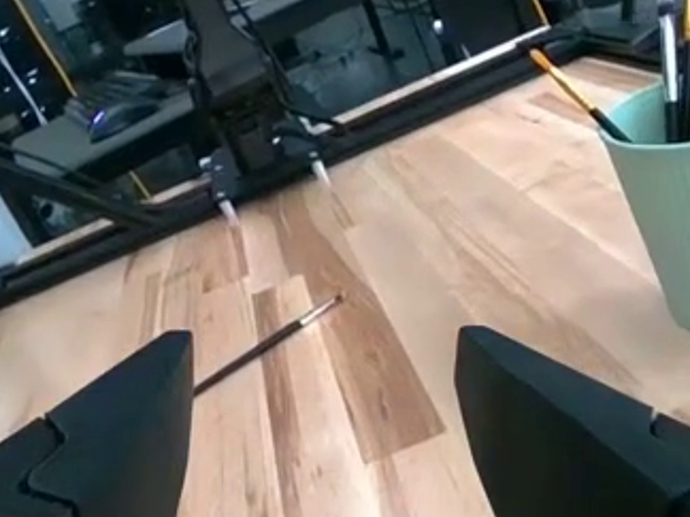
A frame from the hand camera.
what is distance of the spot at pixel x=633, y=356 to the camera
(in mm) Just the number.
353
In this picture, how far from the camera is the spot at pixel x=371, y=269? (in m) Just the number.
0.522
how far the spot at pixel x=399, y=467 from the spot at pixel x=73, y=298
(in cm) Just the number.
46.3
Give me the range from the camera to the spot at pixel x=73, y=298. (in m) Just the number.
0.688
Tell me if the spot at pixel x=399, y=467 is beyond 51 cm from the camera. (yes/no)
no
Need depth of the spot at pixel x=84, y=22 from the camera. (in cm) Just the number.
339.0
